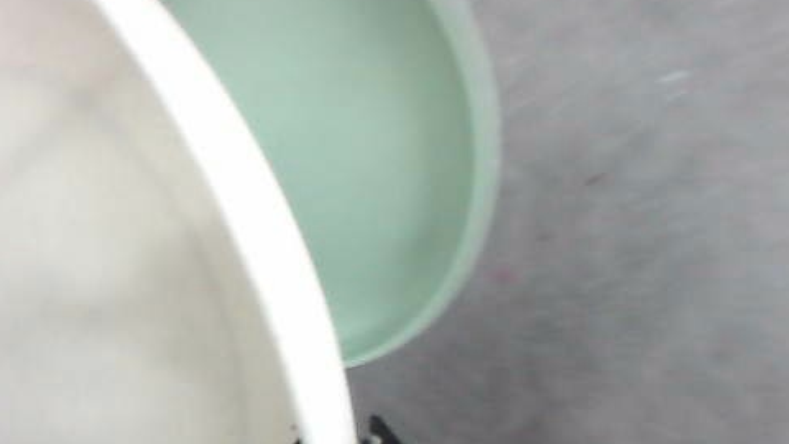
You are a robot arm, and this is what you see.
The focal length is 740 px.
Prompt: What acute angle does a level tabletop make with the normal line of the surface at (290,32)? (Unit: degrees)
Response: 26°.

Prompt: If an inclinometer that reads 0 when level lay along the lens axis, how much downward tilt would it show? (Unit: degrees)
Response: 61°.

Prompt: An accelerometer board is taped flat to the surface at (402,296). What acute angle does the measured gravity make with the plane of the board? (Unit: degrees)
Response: 29°.

